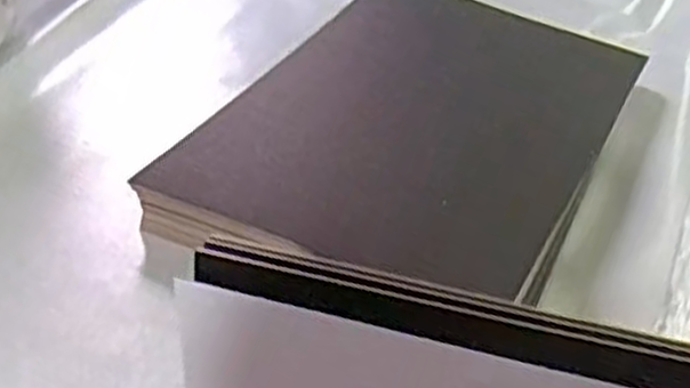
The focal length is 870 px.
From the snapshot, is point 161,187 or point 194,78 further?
point 194,78

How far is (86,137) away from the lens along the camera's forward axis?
64.4 centimetres

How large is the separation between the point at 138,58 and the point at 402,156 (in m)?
0.252

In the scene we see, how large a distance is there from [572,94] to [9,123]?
1.395ft

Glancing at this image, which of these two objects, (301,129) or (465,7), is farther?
(465,7)

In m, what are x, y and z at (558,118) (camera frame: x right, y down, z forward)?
(0.163, -0.058, 0.656)

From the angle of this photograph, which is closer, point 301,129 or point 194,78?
point 301,129

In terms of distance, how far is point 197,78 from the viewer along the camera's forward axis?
72.4 centimetres

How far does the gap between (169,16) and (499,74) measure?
0.295m

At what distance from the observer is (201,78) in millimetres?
725

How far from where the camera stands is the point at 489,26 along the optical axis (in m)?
0.753

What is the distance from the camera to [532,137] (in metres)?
0.633

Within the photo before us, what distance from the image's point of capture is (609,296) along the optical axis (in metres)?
0.546

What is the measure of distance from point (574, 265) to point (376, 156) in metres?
0.154

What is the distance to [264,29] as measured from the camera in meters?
0.787

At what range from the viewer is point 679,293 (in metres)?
0.534

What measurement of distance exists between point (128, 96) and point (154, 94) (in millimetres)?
21

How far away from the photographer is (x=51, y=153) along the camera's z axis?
0.628 metres

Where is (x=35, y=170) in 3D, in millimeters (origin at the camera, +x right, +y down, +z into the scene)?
(-214, -16, 615)

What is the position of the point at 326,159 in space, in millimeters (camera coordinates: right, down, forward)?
(-13, -24, 595)

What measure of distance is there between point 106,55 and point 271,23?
155 millimetres
